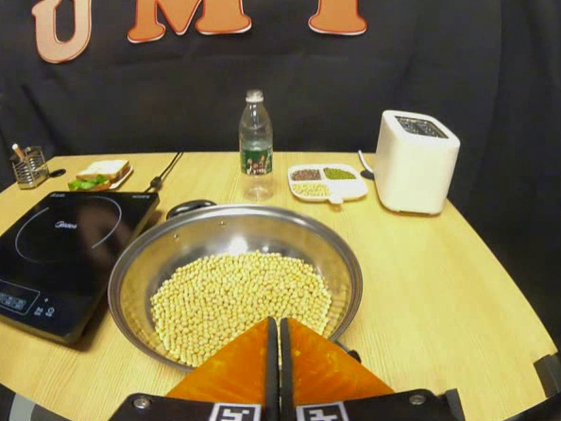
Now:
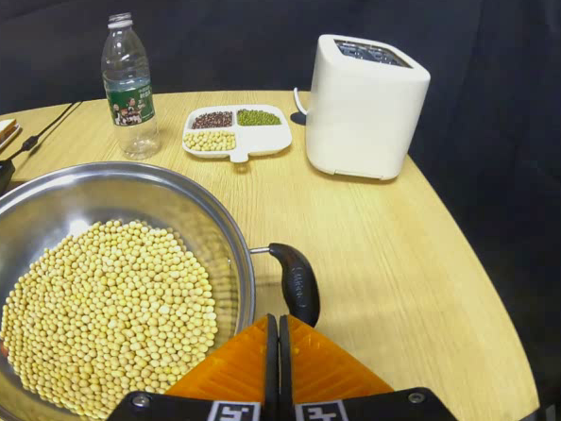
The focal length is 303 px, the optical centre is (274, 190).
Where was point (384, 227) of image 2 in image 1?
[434, 243]
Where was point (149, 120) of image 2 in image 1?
[270, 172]
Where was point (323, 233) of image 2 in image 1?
[393, 254]
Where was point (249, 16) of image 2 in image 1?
[323, 90]
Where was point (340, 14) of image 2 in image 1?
[392, 86]
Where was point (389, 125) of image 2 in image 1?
[434, 177]
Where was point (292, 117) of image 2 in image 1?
[362, 173]
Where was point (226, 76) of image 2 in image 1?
[304, 138]
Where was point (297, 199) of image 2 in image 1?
[377, 227]
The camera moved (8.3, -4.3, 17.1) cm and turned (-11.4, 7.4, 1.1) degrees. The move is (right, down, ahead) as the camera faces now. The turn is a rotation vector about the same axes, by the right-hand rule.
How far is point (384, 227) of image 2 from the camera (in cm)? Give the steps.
In image 1: (434, 243)
Lens distortion: too large to triangulate
Depth by eye ~ 30.8 cm
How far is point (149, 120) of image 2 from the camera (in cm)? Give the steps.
In image 1: (270, 172)
Lens distortion: too large to triangulate
Depth by eye ~ 36.7 cm
